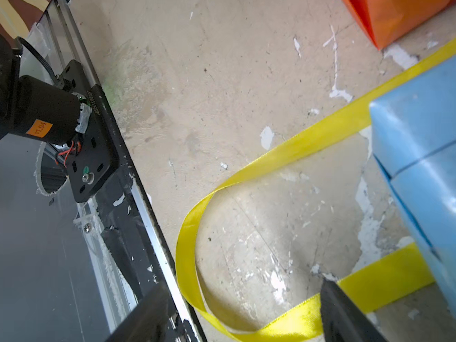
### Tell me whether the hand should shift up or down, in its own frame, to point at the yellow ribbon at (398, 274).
Down

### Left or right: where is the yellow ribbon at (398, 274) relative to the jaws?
Right

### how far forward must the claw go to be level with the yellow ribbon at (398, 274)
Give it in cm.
About 2.7 centimeters

